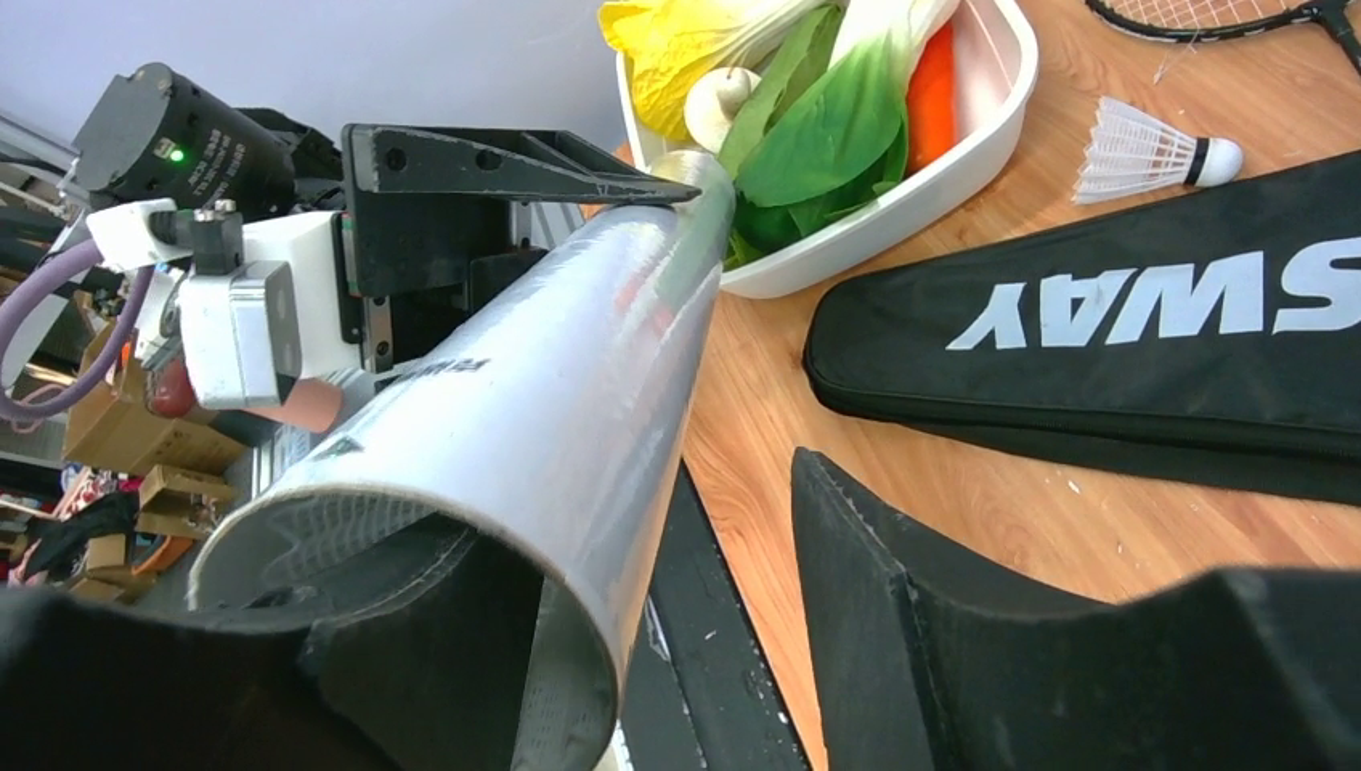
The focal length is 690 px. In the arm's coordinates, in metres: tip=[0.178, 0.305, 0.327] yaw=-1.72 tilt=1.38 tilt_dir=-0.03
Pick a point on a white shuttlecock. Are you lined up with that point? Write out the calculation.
White shuttlecock: at (1146, 156)
Going straight down, the gripper lands at: (960, 627)
Gap right in the image ≈ 0.154 m
Gap up in the image ≈ 0.234 m
Image right, in the arm's axes = (cos(yaw), sin(yaw)) = (cos(-1.72), sin(-1.72)) = (-0.149, -0.989)
Image up, in the arm's axes = (-sin(yaw), cos(yaw)) = (0.989, -0.149)
Move = gap right * image right + gap up * image up = 0.154 * (-0.149, -0.989) + 0.234 * (0.989, -0.149) = (0.208, -0.187) m
Goal = tip + move = (0.178, 0.305) + (0.208, -0.187) = (0.386, 0.118) m
Length of the move = sqrt(0.208^2 + (-0.187)^2) = 0.280 m
Lined up (within 0.02 m)? 0.280 >= 0.02, so no
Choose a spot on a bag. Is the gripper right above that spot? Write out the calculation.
Bag: at (1132, 344)
Going straight down, the gripper lands at: (960, 627)
Gap right in the image ≈ 0.120 m
Gap up in the image ≈ 0.137 m
Image right, in the arm's axes = (cos(yaw), sin(yaw)) = (cos(-1.72), sin(-1.72)) = (-0.149, -0.989)
Image up, in the arm's axes = (-sin(yaw), cos(yaw)) = (0.989, -0.149)
Move = gap right * image right + gap up * image up = 0.120 * (-0.149, -0.989) + 0.137 * (0.989, -0.149) = (0.118, -0.139) m
Goal = tip + move = (0.178, 0.305) + (0.118, -0.139) = (0.296, 0.166) m
Length of the move = sqrt(0.118^2 + (-0.139)^2) = 0.182 m
Lined up (within 0.02 m)? 0.182 >= 0.02, so no
